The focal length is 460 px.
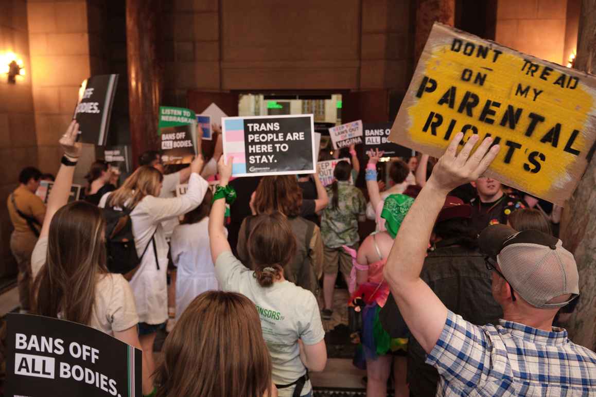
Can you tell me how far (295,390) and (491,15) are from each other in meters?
7.76

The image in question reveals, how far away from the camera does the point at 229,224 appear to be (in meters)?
4.91

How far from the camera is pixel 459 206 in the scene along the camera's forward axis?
2.21 metres

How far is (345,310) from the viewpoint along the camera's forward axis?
5645mm

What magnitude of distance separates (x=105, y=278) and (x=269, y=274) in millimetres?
739

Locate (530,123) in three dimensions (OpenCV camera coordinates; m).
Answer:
(0.70, -0.23, 1.39)

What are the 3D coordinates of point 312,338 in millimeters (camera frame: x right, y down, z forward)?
(66, 635, 2102)

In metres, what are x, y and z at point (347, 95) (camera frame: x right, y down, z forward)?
(0.91, -1.91, 8.59)

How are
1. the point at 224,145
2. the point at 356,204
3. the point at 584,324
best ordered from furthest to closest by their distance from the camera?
the point at 356,204 > the point at 224,145 > the point at 584,324

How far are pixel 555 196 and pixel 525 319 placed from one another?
38cm

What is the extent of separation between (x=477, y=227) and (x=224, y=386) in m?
2.71

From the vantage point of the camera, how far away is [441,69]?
56.3 inches

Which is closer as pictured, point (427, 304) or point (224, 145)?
point (427, 304)

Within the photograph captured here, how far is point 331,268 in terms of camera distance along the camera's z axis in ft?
17.6

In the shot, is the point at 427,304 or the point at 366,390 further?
the point at 366,390

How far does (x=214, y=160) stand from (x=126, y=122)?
433 centimetres

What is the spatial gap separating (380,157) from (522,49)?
14.2 feet

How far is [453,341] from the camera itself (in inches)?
50.5

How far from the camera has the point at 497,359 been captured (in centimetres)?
127

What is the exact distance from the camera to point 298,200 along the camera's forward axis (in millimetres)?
3479

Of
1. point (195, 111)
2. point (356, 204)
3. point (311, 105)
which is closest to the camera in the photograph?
point (356, 204)

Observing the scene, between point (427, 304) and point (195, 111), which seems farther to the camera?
point (195, 111)

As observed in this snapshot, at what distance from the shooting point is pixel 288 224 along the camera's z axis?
2266 millimetres
